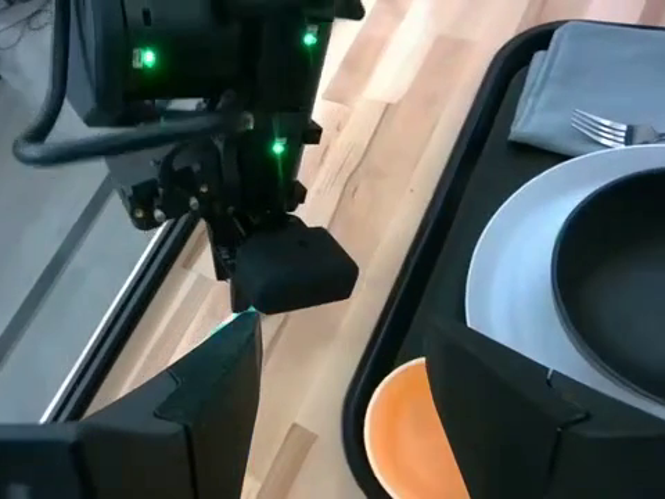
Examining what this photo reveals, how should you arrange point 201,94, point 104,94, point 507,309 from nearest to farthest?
point 104,94
point 201,94
point 507,309

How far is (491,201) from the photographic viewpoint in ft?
1.29

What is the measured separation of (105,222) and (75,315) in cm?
36.3

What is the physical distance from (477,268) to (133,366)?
31.8cm

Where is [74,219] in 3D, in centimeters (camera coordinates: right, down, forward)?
(-101.1, -11.7, 168.7)

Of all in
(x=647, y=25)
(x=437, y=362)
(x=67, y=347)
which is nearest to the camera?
(x=437, y=362)

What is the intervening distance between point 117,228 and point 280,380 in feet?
4.82

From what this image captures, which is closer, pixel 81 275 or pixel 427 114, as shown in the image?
pixel 427 114

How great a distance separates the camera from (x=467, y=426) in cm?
8.5

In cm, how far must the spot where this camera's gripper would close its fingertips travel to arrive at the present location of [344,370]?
26.8

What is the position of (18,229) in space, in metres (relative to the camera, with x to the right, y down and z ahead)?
(-1.277, -0.082, 1.734)

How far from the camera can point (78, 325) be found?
4.875 feet

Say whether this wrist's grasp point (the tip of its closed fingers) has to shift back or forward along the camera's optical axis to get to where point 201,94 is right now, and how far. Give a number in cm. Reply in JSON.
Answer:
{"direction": "forward", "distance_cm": 9.4}

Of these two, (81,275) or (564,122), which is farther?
(81,275)

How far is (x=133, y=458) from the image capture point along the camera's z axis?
0.04 metres

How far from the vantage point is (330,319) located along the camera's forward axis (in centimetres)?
38.6

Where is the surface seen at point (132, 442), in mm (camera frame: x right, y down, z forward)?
(-19, 19, 42)

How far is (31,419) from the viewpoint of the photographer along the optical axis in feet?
4.52

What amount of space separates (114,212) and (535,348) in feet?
5.43

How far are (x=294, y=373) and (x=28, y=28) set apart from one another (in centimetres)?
279.0

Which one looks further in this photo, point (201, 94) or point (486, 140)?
point (486, 140)

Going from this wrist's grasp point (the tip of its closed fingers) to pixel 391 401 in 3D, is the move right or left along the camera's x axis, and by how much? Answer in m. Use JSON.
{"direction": "right", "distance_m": 0.031}

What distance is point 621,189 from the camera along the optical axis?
296mm

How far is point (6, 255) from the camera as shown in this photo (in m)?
1.70

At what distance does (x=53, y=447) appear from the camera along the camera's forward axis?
33 mm

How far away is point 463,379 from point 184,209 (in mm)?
192

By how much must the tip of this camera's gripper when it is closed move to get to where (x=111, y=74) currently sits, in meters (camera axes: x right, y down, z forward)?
(-0.089, -0.088, 0.060)
